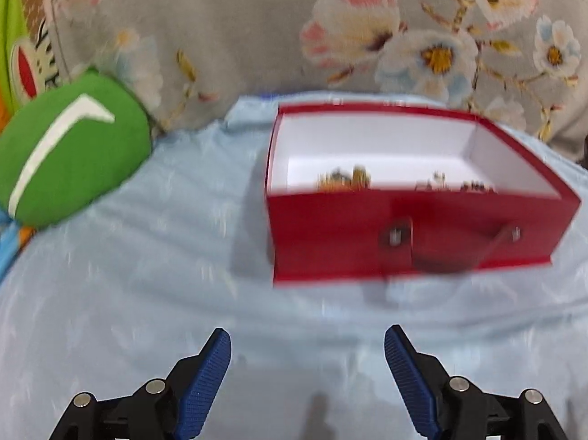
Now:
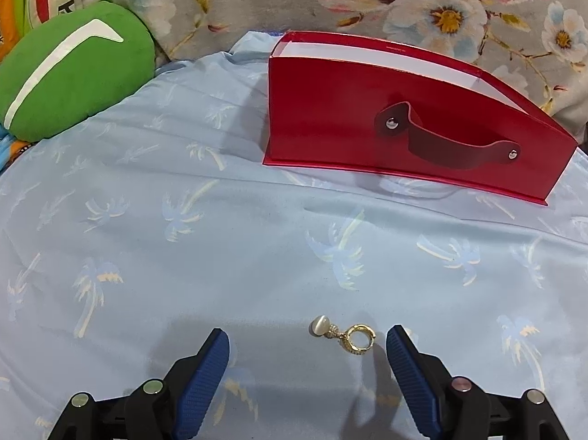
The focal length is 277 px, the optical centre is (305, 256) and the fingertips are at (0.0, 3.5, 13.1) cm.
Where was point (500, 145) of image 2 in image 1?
[502, 233]
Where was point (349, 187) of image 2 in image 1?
[357, 307]
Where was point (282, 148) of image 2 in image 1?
[288, 264]
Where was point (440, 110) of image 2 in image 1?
[440, 211]
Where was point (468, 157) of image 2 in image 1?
[471, 259]
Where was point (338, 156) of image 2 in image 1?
[344, 266]
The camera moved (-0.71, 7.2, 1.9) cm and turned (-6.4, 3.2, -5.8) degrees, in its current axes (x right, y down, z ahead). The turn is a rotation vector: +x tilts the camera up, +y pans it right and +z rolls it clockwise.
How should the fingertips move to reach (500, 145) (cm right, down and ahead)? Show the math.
Match in image 1: (502, 233)
Lens distortion: too large to triangulate
Estimated depth ~ 18.2 cm
Right of the camera ~ 16.9 cm
Down from the camera ~ -9.6 cm
Offset = (right, down, depth) - fingertips = (16.9, -9.6, 18.2) - (0.0, 3.5, 13.1) = (16.9, -13.1, 5.1) cm
Between the fingers? no
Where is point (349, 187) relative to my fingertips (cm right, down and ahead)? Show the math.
Match in image 1: (357, 307)
Lens distortion: small
Corrected for the turn = (357, 307) rotated by (6.4, -3.2, 5.8) degrees = (337, 279)
Parallax in y = 279 - 187 = 92 px
Pixels from centre = 279 - 256 = 23 px
Depth = (focal length * move down - pixels from centre * move ahead) / parallax = (277 * 7.2 - 23 * 1.9) / 92 = (1994.4 - 43.7) / 92 = 1950.7 / 92 = 21.2 cm
Right of the camera ~ 3.5 cm
Down from the camera ~ -5.5 cm
Offset = (right, down, depth) - fingertips = (3.5, -5.5, 21.2) - (0.0, 3.5, 13.1) = (3.5, -9.0, 8.1) cm
Between the fingers? no
